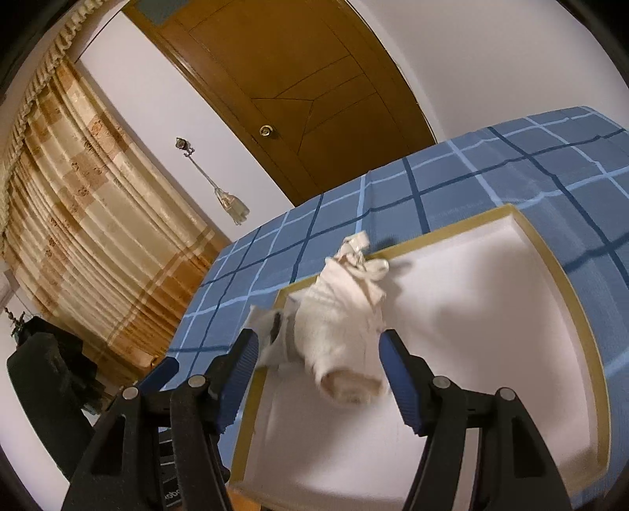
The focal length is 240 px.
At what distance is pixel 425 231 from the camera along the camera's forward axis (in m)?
0.270

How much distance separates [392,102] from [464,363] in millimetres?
1247

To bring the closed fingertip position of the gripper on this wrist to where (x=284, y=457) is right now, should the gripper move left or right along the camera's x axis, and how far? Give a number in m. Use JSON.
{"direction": "left", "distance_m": 0.031}

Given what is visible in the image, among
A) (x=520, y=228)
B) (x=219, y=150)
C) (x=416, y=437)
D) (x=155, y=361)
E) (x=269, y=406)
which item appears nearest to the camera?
(x=416, y=437)

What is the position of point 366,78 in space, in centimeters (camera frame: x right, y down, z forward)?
(24.3, -93.2, 87.8)

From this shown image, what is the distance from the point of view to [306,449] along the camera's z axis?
0.178m

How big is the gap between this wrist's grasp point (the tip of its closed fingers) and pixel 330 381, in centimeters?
5.2

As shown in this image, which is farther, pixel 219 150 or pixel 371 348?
pixel 219 150

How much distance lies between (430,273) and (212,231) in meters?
1.254

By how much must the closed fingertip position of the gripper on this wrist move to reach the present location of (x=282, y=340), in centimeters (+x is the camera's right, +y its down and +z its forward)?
(-3.5, 3.3, 10.7)

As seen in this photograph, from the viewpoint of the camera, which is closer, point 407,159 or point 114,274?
point 407,159

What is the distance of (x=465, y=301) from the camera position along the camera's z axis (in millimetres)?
184

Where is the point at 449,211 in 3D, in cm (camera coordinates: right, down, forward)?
(16.8, -7.6, 26.6)

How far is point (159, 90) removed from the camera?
0.774 m

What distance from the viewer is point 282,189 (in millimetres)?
1205

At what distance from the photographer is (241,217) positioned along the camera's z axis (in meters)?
1.249

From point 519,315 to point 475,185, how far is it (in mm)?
204

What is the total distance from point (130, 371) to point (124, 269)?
1.437 m

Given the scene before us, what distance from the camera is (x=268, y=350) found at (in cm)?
23.4

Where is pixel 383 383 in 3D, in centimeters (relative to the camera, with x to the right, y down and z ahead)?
(5.1, 8.5, 16.4)

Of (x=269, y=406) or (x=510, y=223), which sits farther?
(x=269, y=406)

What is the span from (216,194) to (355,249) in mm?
1155

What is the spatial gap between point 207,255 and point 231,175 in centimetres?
44.3

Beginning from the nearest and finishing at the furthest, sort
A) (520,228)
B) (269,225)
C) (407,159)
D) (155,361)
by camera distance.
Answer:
(520,228) < (407,159) < (269,225) < (155,361)

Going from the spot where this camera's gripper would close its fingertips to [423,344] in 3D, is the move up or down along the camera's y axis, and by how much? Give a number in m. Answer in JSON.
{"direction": "down", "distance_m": 0.026}

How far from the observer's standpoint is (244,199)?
1210 mm

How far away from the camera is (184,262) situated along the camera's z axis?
1.265 m
